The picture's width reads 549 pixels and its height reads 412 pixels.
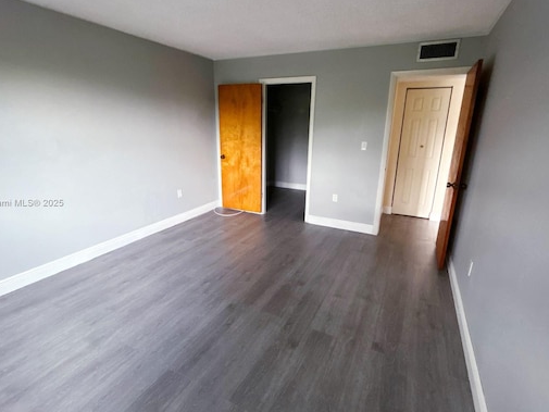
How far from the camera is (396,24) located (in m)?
2.64

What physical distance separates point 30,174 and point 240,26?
241cm

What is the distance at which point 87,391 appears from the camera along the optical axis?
1.57m

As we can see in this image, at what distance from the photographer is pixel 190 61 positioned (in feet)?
12.8

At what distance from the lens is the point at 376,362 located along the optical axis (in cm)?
181

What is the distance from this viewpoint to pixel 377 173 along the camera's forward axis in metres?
3.69

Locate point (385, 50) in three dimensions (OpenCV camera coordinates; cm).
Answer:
(133, -187, 331)

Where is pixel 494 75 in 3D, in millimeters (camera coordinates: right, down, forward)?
(1816, -1082, 2297)

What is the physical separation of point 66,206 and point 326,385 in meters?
2.81

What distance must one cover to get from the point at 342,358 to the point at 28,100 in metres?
3.23

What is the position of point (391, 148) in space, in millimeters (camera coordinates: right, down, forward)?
(1903, -940, 4503)

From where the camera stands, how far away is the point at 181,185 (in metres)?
4.08

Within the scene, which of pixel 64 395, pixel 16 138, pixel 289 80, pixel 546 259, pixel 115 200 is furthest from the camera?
pixel 289 80

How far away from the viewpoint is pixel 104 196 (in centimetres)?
308

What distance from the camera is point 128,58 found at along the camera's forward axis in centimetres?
307

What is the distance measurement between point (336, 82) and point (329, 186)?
1.41 m

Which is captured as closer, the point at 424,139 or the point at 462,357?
the point at 462,357

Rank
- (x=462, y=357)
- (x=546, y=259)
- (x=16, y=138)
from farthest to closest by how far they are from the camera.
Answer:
(x=16, y=138) → (x=462, y=357) → (x=546, y=259)

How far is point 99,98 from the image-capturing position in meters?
2.86

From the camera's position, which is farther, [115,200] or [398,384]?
[115,200]

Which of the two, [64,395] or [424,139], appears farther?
[424,139]

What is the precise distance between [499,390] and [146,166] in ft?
12.2

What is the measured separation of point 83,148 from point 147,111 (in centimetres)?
92
